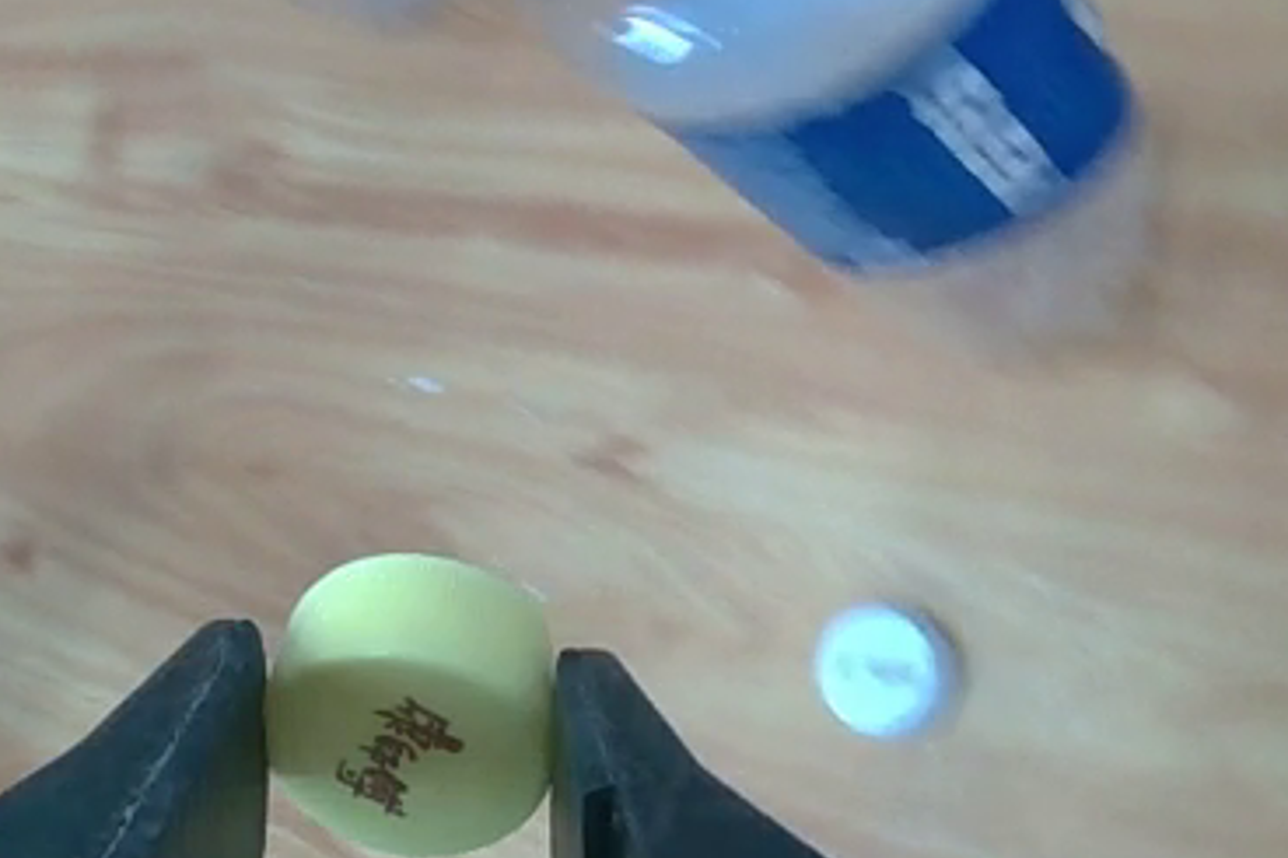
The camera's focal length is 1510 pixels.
In relation to the white cap located at (883, 649), is the yellow cap located at (407, 674) right or left in the image?
Answer:
Left.
Is a gripper opening of 60 millimeters too small to fit around the white cap located at (883, 649)? Write 1 for yes and 0 for no.
Answer:
0
Look at the yellow cap located at (407, 674). Is the white cap located at (883, 649) closer to the camera than that, or farther?
Answer:
Farther.
